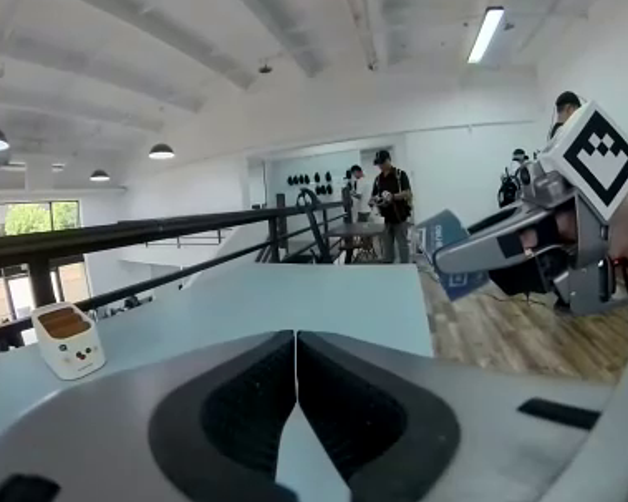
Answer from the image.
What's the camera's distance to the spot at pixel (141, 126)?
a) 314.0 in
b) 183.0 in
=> b
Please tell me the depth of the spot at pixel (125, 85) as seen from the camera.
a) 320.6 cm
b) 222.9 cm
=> a
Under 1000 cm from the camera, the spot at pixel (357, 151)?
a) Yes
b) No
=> a
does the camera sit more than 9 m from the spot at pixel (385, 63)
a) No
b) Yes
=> a
